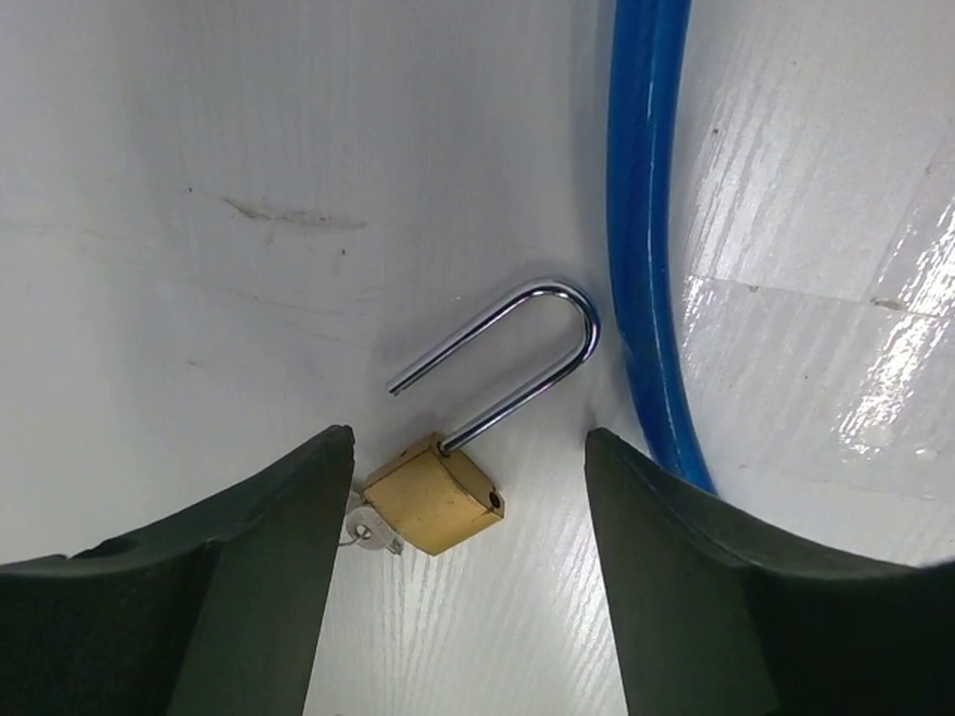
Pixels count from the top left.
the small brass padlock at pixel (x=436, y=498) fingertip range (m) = 0.020
